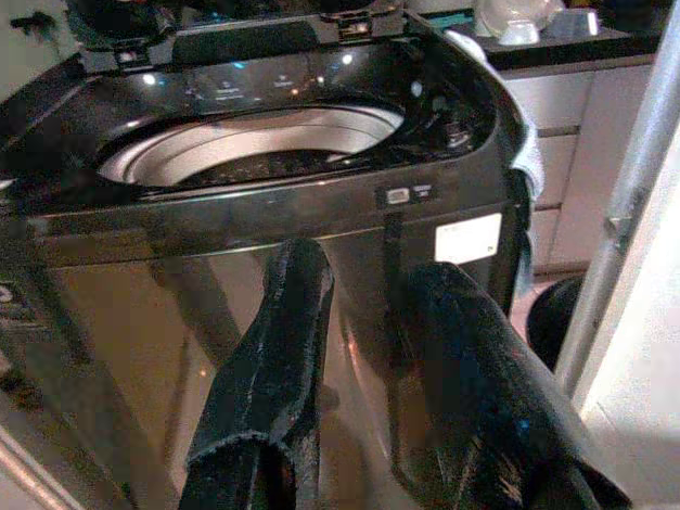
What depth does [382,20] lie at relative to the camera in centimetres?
64.5

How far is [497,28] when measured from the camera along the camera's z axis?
102.2cm

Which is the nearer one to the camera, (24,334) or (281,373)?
(281,373)

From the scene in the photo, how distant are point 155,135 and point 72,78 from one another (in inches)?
5.97

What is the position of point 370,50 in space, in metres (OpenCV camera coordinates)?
(0.046, -0.309, 0.658)

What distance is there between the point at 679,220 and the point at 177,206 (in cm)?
38.2

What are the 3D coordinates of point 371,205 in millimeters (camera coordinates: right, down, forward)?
(26, -42, 371)

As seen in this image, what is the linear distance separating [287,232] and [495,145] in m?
0.195

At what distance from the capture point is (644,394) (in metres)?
0.378

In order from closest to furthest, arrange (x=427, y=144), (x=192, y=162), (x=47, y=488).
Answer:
1. (x=427, y=144)
2. (x=47, y=488)
3. (x=192, y=162)

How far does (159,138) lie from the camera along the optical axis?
730mm

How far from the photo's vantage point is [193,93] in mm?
714

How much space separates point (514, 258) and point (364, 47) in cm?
41.2

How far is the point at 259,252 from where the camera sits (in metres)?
0.387

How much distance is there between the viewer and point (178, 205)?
36.2cm

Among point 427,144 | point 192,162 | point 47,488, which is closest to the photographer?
point 427,144

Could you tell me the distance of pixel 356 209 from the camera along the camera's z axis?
1.217 ft

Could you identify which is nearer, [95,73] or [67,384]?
[67,384]

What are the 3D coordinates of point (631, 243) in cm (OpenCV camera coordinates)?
(23.7, -0.9, 35.6)

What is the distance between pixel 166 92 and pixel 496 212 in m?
0.577

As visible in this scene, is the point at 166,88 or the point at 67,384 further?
the point at 166,88

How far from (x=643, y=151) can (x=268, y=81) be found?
54.8 cm

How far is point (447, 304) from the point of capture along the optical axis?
3.08 inches
